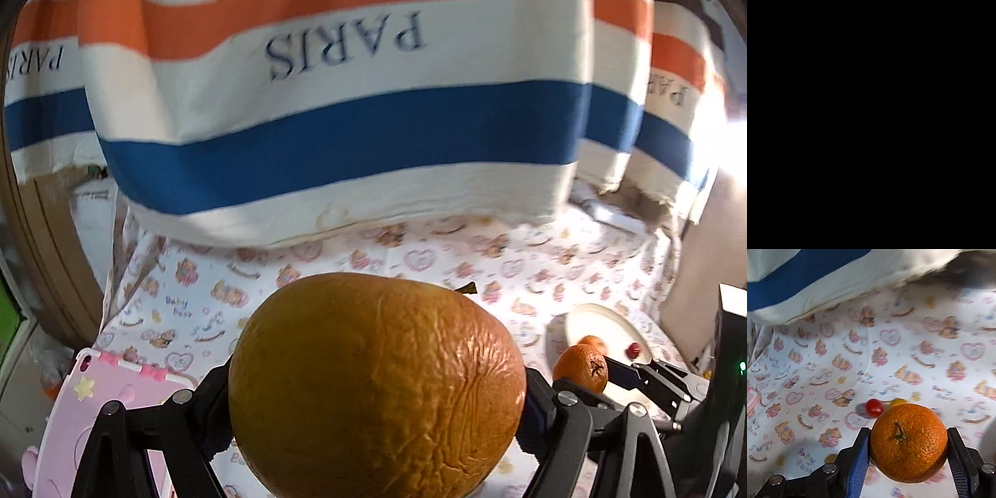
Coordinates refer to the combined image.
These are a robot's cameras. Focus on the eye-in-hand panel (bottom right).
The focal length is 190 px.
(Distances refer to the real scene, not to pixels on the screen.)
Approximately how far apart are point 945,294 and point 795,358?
33.7 centimetres

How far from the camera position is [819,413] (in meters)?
0.273

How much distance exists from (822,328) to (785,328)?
118mm

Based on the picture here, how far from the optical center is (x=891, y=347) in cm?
31.2

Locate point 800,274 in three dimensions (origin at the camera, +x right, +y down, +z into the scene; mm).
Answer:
(-113, -147, 244)

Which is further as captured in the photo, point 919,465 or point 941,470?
point 941,470

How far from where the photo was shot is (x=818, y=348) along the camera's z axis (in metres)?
0.381

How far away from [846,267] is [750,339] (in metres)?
0.388

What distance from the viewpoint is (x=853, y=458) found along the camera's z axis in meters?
0.086

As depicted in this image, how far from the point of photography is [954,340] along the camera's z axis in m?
0.252

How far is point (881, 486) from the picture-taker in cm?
17.3

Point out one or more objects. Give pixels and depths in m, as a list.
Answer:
- tangerine (909, 442): 0.092 m
- bear-print sheet (970, 347): 0.246 m

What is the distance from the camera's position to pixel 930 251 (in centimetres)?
12.3

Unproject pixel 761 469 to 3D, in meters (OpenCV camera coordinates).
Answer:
(-0.158, 0.125, 0.204)

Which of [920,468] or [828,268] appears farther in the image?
[828,268]

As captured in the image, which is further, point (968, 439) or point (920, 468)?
point (968, 439)

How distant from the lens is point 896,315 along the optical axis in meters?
0.273

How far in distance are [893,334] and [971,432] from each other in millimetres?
187
